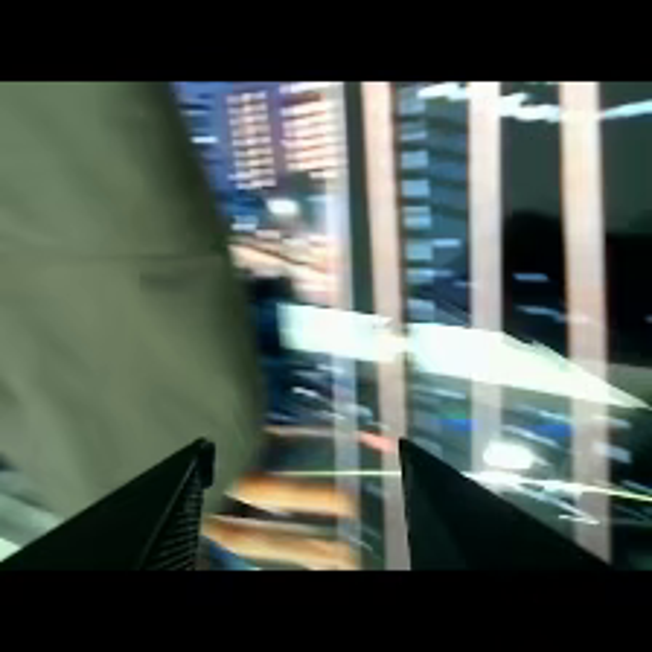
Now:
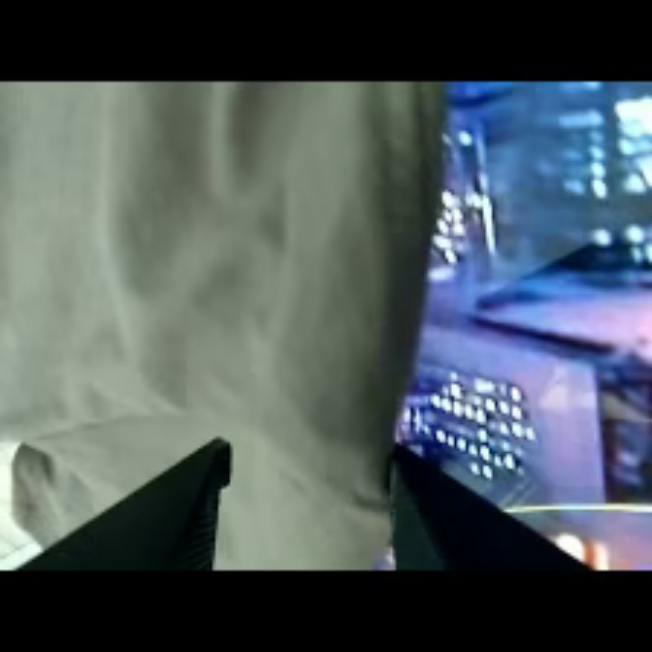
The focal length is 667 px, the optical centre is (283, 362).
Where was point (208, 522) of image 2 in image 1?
on the gripper
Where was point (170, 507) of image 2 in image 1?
on the gripper
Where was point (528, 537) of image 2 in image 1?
on the gripper
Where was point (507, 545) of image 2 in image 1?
on the gripper
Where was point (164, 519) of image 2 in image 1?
on the gripper
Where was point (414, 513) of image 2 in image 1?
on the gripper
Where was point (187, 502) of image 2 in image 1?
on the gripper
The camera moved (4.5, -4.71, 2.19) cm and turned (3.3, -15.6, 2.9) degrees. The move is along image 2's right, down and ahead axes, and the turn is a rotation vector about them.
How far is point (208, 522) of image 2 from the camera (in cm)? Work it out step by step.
Same point in image 1: it moves with the camera, so can't triangulate
Depth ~ 17.5 cm
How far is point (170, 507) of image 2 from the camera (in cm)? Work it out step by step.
Same point in image 1: it moves with the camera, so can't triangulate
Depth ~ 15.8 cm
